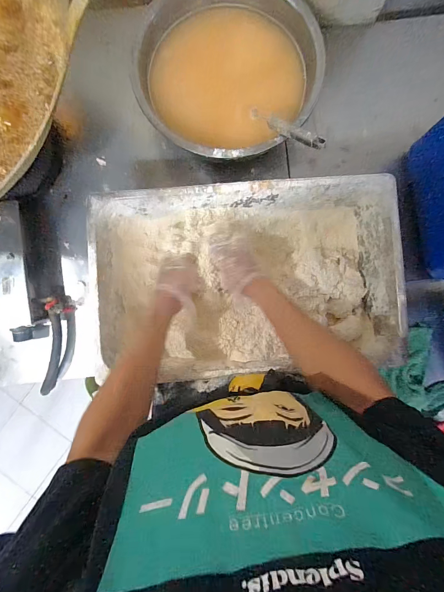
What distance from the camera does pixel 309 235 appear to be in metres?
0.652

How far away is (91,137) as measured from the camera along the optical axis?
638 millimetres

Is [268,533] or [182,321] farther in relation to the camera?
[182,321]

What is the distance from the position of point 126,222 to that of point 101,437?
0.390 meters

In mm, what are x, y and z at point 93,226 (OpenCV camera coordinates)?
(-213, -116, 515)

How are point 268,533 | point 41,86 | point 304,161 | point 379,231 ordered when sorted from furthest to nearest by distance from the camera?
point 304,161 > point 379,231 > point 41,86 > point 268,533

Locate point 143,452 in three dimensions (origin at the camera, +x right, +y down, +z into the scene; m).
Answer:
(-0.068, 0.135, 0.267)

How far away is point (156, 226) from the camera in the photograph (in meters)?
0.626

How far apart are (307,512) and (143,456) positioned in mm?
137

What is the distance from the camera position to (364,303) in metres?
0.617

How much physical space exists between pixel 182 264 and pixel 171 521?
15.87 inches

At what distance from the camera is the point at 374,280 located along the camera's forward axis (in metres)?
0.579

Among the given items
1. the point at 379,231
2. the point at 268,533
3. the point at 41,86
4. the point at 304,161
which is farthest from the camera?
the point at 304,161

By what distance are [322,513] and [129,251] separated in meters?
0.534

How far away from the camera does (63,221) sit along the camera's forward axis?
65.5 cm

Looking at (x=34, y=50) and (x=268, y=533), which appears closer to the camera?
(x=268, y=533)

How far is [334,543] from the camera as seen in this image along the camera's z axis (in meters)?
0.186

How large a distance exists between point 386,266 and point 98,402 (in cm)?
50.0

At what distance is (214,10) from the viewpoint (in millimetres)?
552

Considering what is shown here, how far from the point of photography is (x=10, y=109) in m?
0.384

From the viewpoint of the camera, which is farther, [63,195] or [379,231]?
[63,195]

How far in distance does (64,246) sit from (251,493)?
619 mm

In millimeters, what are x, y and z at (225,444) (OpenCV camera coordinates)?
(3, 127, 265)
